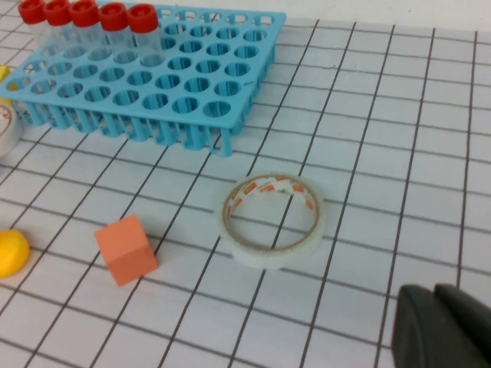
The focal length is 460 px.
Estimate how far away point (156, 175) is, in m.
0.464
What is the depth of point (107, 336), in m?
0.358
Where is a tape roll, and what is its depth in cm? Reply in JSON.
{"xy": [251, 254], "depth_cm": 37.4}
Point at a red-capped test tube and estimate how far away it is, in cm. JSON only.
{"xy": [84, 14], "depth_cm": 49.4}
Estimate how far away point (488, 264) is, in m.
0.372
